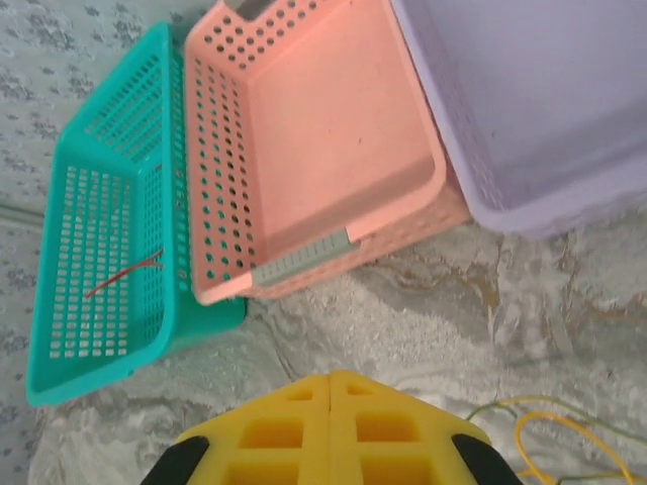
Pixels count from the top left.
Q1. Based on the hand-eye camera, up or down to aim at the purple basket at (536, 83)? Reply in plain English.
A1. In the gripper's camera frame, the direction toward the purple basket at (536, 83) is up.

Q2. The pink basket at (317, 164) is how far from the camera? Reply in plain English.
A2. Looking through the camera, the pink basket at (317, 164) is about 14.3 inches away.

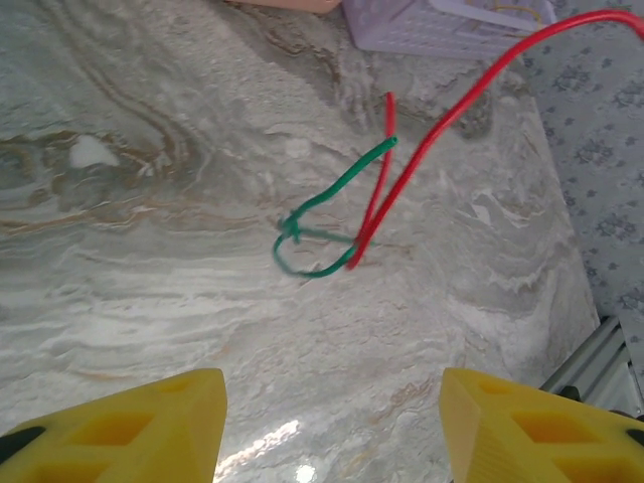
Q3. Based on the hand-eye camera, up or down to aim at the pink basket at (461, 29)? Reply in plain English.
A3. In the gripper's camera frame, the direction toward the pink basket at (461, 29) is up.

Q4. The pink basket at (461, 29) is how far from the camera? Reply in plain English.
A4. Looking through the camera, the pink basket at (461, 29) is about 13.9 inches away.

